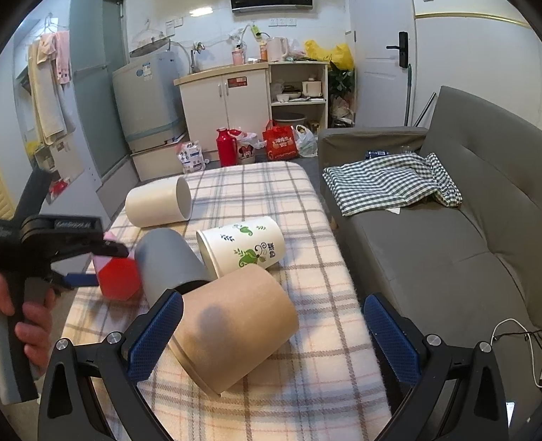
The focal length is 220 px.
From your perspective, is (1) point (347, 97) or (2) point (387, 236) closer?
(2) point (387, 236)

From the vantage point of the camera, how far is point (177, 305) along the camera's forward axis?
0.326ft

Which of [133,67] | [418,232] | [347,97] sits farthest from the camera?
[347,97]

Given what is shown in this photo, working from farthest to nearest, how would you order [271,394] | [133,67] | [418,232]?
[133,67] > [418,232] > [271,394]

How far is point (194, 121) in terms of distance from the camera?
5.253 feet

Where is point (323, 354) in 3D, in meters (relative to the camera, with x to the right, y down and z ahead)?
(0.048, 0.122, 0.167)

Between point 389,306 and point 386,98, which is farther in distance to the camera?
point 386,98

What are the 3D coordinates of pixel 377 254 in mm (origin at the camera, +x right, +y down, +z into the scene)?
(276, 86, 512)

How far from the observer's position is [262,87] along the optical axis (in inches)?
58.38

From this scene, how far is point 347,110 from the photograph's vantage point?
182.5 cm

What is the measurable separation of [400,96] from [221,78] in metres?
1.294

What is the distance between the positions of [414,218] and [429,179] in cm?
21.6

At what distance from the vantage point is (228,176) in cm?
44.4

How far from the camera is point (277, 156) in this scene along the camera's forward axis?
1667mm

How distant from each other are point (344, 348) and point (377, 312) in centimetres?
10.9

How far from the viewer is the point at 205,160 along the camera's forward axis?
5.913ft

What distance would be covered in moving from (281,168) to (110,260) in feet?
1.193

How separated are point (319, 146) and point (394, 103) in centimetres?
80.5

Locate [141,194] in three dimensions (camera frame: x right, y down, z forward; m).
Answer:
(-0.202, -0.043, 0.297)

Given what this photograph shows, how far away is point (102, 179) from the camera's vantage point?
4.121 feet

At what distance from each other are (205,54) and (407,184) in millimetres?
2005

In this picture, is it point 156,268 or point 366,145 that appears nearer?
point 156,268

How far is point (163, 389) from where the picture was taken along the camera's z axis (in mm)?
141
